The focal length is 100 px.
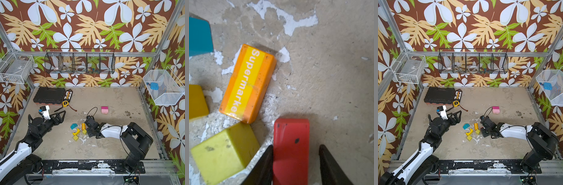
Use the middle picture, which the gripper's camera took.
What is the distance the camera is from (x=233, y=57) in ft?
0.361

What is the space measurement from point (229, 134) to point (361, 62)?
0.123 m

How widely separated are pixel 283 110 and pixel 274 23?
79 millimetres

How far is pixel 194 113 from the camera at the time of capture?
0.323ft

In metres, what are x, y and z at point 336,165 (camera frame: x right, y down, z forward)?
(0.037, 0.046, 0.066)

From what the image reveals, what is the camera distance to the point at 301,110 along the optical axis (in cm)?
9.8

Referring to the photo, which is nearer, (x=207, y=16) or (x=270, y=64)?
(x=270, y=64)

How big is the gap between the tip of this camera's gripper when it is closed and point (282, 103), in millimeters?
42

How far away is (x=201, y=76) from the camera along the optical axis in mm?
115

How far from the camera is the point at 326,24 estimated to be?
95 millimetres

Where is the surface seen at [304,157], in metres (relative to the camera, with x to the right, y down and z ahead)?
(0.018, 0.049, 0.082)

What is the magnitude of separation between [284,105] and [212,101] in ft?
0.233

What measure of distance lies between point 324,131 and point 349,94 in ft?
0.131

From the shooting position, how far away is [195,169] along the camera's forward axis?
0.376 ft

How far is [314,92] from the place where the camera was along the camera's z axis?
96 millimetres

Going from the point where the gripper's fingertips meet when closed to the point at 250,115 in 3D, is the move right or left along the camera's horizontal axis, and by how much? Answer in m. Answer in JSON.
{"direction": "left", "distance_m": 0.038}

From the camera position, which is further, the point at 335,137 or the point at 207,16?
the point at 207,16

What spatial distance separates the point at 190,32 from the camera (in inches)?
4.12

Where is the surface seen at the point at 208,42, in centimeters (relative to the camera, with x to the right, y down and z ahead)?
(-6.9, -4.5, 11.1)

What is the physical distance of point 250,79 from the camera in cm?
9.1

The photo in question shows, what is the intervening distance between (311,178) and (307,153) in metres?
0.034

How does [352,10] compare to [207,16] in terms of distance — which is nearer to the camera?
[352,10]

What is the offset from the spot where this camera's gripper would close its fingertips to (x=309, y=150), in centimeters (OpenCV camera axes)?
(1.4, 0.1, 0.2)

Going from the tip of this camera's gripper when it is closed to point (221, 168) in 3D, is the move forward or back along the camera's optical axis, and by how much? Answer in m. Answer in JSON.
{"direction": "back", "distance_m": 0.017}

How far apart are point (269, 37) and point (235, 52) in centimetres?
3.6
